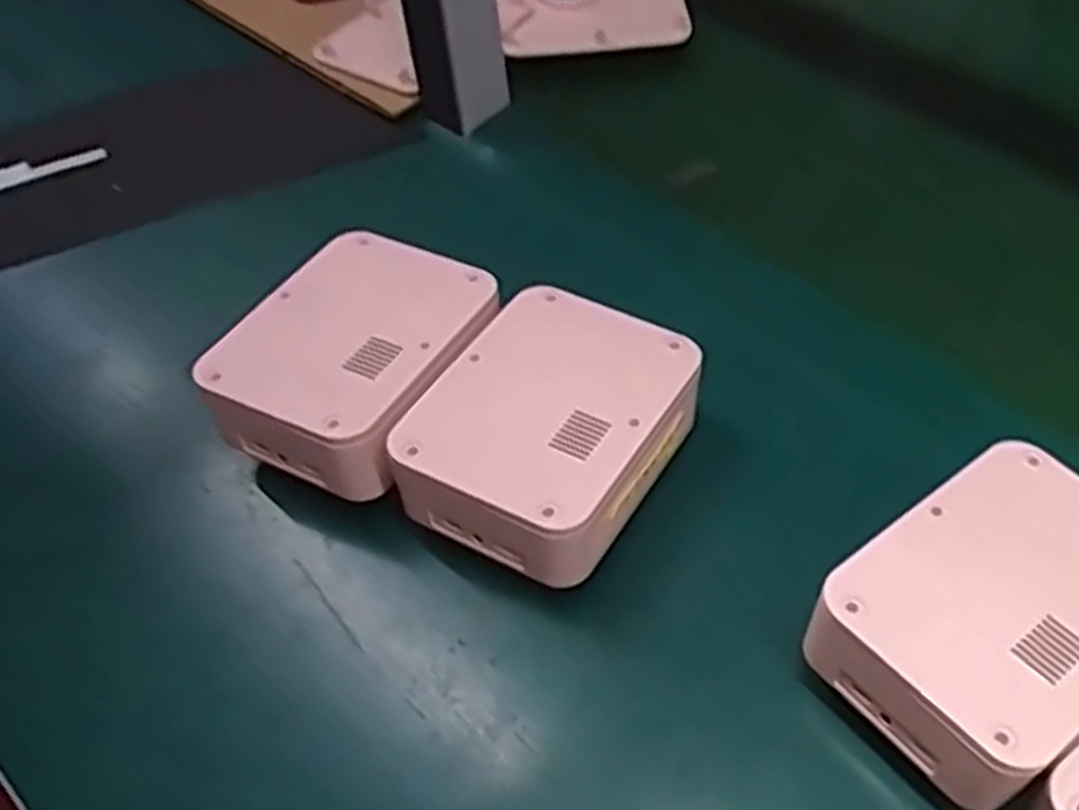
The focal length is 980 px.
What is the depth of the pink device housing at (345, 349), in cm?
47.9
